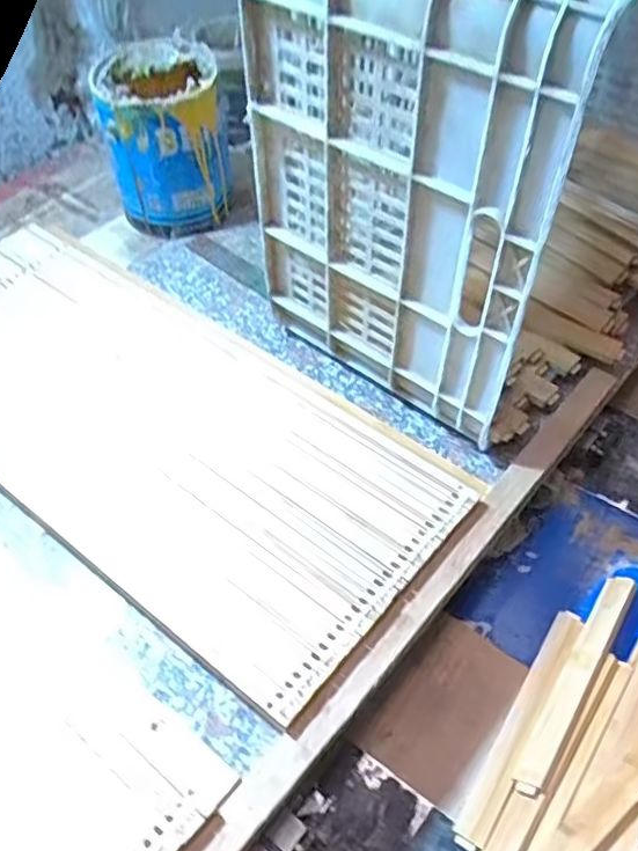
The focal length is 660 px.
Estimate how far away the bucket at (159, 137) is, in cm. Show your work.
Opposite edges: (146, 39), (179, 235)
Physical span ~ 25.6 cm
Span in the image = sqrt((179 - 146)**2 + (235 - 39)**2) = 199 px
Distance from the camera = focal length * physical span / span in the image = 660 * 25.6 / 199 = 84.9 cm
